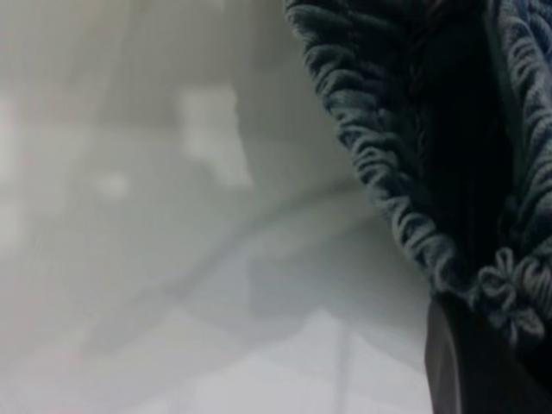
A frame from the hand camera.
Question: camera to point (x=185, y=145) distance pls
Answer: I'd estimate 24.0 centimetres.

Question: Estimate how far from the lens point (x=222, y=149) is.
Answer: Looks like 24.1 centimetres.

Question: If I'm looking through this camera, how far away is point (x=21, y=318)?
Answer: It's roughly 23.9 centimetres from the lens.

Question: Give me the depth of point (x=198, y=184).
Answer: Approximately 24.2 centimetres.

